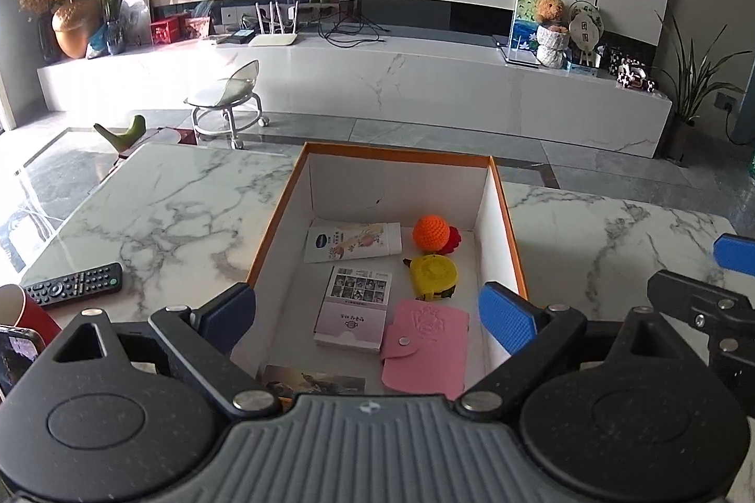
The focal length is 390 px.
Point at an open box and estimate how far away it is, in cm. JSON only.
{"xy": [404, 152], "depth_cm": 43.2}
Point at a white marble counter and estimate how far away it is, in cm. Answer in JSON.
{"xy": [175, 207], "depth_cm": 52.2}
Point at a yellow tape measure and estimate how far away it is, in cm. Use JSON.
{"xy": [433, 275], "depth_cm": 40.8}
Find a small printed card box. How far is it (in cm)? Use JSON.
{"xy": [355, 309], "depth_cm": 36.5}
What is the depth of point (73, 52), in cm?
161.4
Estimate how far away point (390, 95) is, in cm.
156.7
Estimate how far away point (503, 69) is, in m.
1.421
